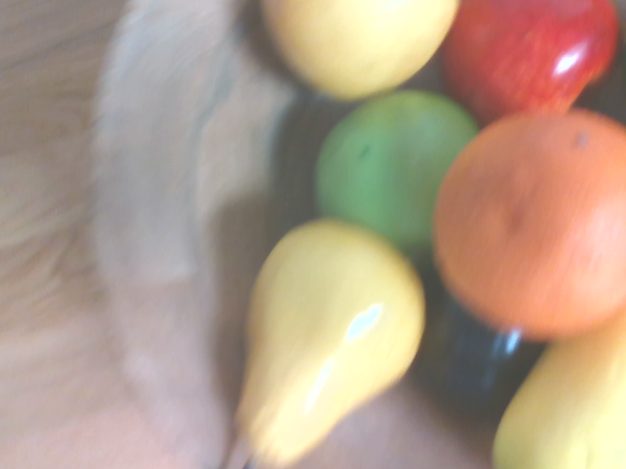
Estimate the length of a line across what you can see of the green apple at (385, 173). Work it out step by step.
True size ≈ 6.2 cm
Edge pixels: (365, 225), (418, 91)
Apparent size = √((418 - 365)² + (225 - 91)²) = 144 px
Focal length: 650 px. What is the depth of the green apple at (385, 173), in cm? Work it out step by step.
Depth = focal length · true size / apparent size = 650 · 6.2 / 144 = 28.0 cm
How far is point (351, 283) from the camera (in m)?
0.232
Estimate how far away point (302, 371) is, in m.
0.227
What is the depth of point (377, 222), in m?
0.257
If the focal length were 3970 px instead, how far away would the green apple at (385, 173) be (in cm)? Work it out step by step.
Depth = focal length · true size / apparent size = 3970 · 6.2 / 144 = 170.9 cm
